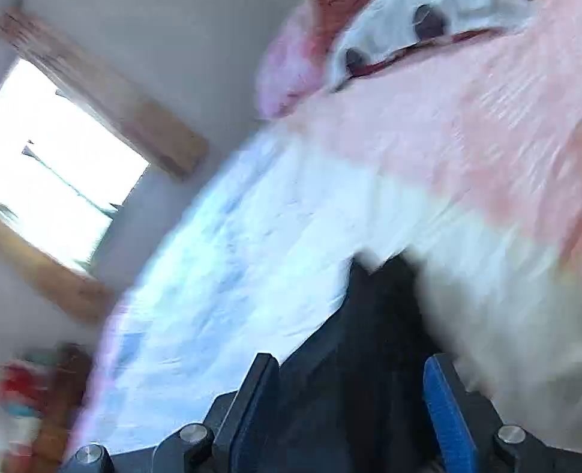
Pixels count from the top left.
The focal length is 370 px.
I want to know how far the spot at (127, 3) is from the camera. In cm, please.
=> around 192.6cm
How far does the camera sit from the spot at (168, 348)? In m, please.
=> around 0.709m
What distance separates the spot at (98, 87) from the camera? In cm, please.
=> around 199.5cm
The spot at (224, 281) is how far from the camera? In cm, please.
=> around 65.8cm
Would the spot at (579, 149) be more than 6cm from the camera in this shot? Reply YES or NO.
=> YES
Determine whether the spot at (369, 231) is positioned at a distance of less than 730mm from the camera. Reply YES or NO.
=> YES
